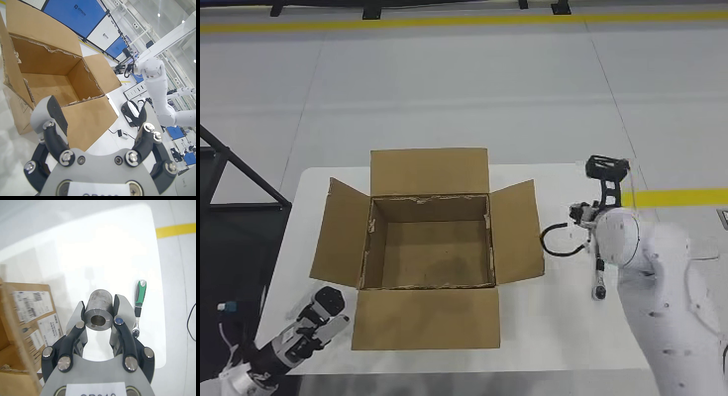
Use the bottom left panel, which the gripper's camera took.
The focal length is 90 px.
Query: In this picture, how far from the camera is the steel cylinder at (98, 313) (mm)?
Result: about 101 millimetres
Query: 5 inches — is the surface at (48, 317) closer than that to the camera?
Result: nope
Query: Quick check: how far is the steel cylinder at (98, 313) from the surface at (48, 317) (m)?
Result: about 0.271 metres
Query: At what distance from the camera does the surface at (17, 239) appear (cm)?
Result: about 34.5 centimetres
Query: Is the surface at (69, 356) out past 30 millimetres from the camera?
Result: yep
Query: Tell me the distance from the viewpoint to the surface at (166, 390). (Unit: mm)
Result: about 906 millimetres
